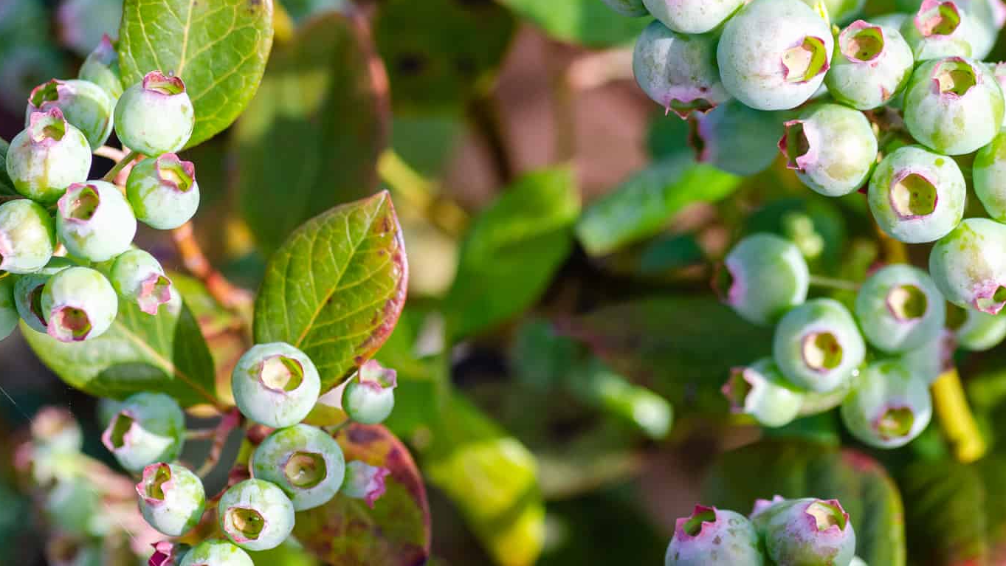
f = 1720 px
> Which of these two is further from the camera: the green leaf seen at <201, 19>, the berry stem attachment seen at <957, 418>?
The berry stem attachment
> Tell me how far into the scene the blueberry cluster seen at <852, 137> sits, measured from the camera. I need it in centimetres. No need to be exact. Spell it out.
Seventeen centimetres
